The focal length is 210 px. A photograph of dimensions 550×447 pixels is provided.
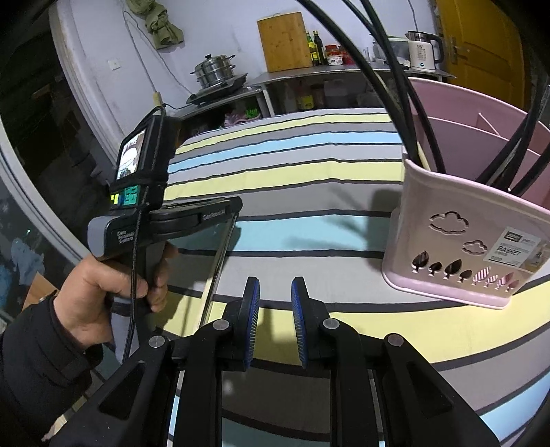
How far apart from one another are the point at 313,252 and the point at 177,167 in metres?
0.392

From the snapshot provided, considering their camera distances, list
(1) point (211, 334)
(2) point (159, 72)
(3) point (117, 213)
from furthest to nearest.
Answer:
(2) point (159, 72) → (3) point (117, 213) → (1) point (211, 334)

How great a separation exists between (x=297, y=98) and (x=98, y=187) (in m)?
2.919

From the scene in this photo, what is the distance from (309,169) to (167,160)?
0.193 m

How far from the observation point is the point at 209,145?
0.471m

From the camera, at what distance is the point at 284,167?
30.1 centimetres

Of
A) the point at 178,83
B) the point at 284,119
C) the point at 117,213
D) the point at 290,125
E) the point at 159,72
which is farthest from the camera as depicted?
the point at 178,83

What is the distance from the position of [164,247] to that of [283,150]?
0.253 meters

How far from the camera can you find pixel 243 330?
0.078 meters

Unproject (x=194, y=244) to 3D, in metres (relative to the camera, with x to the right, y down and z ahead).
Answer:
(-0.097, 0.018, 0.249)

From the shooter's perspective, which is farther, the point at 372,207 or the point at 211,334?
the point at 372,207

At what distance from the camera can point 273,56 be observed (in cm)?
107.0

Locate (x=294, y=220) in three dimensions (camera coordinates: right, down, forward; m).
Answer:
(0.023, -0.011, 0.227)

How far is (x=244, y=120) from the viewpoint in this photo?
109.4cm

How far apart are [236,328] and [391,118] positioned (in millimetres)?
114

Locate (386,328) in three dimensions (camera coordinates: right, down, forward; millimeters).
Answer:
(84, 73, 130)

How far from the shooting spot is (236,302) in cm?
9.9

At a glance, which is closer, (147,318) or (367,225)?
(147,318)

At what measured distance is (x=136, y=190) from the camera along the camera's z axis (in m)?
0.127

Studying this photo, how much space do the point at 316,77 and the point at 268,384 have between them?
1.501 meters

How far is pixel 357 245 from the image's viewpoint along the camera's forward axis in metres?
0.185

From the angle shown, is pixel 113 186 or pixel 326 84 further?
pixel 326 84

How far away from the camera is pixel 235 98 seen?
38.29 inches
